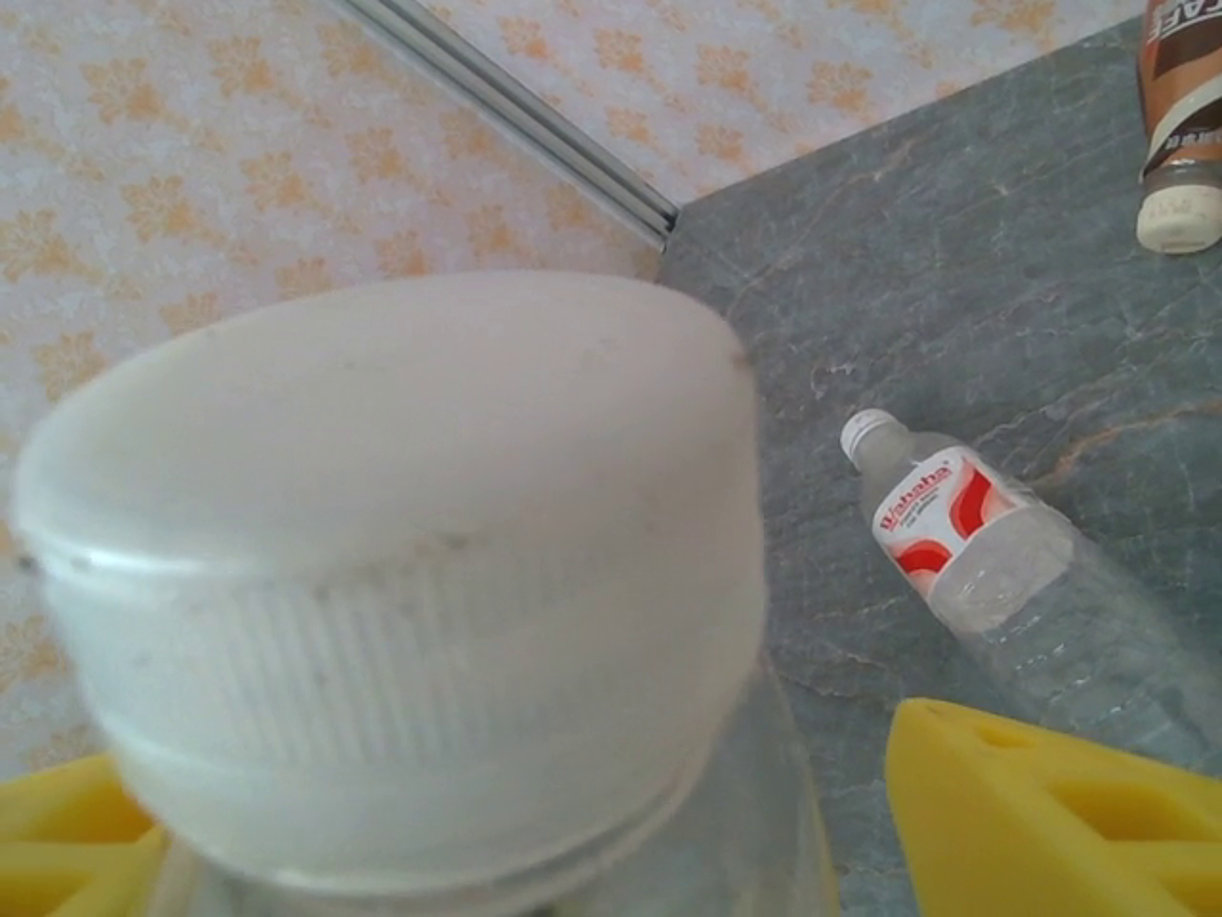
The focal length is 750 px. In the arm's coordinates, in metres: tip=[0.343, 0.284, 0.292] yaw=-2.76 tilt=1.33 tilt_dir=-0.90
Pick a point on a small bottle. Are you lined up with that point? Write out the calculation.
Small bottle: at (1089, 658)
Spot straight below the gripper: right of the image
Offset right in the image ≈ -0.006 m
Offset up in the image ≈ 0.084 m
Image right, in the arm's axes = (cos(yaw), sin(yaw)) = (cos(-2.76), sin(-2.76)) = (-0.928, -0.372)
Image up, in the arm's axes = (-sin(yaw), cos(yaw)) = (0.372, -0.928)
Move = offset right * image right + offset up * image up = -0.006 * (-0.928, -0.372) + 0.084 * (0.372, -0.928) = (0.037, -0.076) m
New position = tip + move = (0.343, 0.284) + (0.037, -0.076) = (0.380, 0.208) m
Distance to move = sqrt(0.037^2 + (-0.076)^2) = 0.085 m
Lined up (within 0.02 m)? 0.085 >= 0.02, so no
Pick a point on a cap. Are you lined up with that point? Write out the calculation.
Cap: at (1180, 214)
Spot straight below the gripper: right of the image
Offset right in the image ≈ 0.099 m (measured in the arm's xy plane; from this camera angle, the point appears left of the landing spot)
Offset up in the image ≈ 0.259 m
Image right, in the arm's axes = (cos(yaw), sin(yaw)) = (cos(-2.76), sin(-2.76)) = (-0.928, -0.372)
Image up, in the arm's axes = (-sin(yaw), cos(yaw)) = (0.372, -0.928)
Move = offset right * image right + offset up * image up = 0.099 * (-0.928, -0.372) + 0.259 * (0.372, -0.928) = (0.004, -0.277) m
New position = tip + move = (0.343, 0.284) + (0.004, -0.277) = (0.347, 0.007) m
Distance to move = sqrt(0.004^2 + (-0.277)^2) = 0.277 m
Lined up (within 0.02 m)? 0.277 >= 0.02, so no
